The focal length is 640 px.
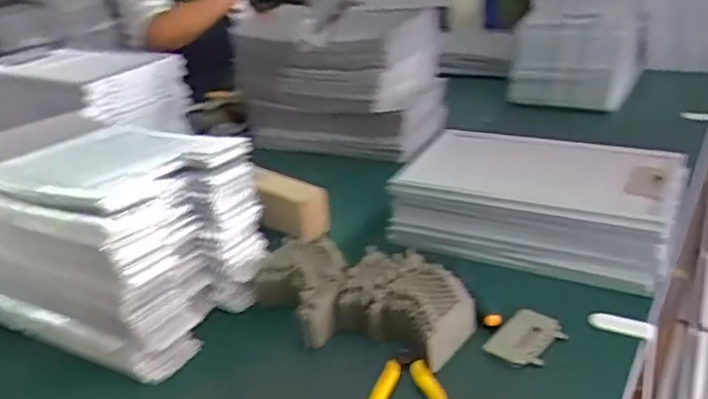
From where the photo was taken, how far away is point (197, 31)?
197.7cm

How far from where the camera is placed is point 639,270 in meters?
0.705

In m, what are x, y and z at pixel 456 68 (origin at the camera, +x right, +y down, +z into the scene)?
(0.246, -0.316, 1.531)

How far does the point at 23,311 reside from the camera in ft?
2.393

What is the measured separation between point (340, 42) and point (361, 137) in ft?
0.544

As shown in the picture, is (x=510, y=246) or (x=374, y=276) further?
(x=510, y=246)

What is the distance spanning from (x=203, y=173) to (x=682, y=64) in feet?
4.065

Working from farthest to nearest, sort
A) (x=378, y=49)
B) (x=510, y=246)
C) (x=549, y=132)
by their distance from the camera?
(x=549, y=132)
(x=378, y=49)
(x=510, y=246)

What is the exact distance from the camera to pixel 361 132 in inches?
43.31

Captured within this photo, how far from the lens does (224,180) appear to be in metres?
0.715

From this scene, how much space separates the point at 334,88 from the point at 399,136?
0.138 m

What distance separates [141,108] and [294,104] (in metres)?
0.321

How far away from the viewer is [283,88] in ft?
3.893

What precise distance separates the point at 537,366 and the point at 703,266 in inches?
18.80

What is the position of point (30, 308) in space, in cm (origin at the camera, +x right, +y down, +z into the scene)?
(-36.6, 12.3, 72.5)

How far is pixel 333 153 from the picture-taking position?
1140mm

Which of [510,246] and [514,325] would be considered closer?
[514,325]

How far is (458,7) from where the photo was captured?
5.783ft

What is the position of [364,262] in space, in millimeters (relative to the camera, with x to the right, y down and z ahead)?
(12, 72, 726)

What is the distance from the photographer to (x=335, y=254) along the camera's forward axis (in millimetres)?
769

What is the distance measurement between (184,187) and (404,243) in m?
0.303

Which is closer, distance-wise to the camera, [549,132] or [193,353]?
[193,353]

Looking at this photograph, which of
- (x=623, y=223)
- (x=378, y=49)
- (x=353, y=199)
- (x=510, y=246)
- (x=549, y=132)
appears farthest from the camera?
(x=549, y=132)
